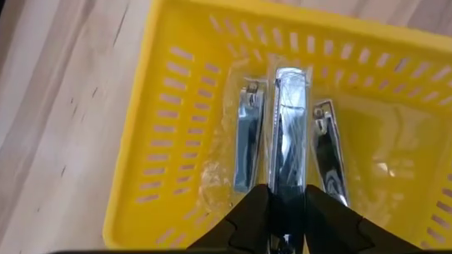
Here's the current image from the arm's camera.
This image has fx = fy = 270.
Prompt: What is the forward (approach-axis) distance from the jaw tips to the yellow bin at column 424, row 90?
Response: 1.8cm

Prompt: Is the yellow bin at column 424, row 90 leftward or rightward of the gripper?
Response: right

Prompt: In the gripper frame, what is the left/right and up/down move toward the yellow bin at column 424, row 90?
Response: right 5.8cm / up 4.2cm

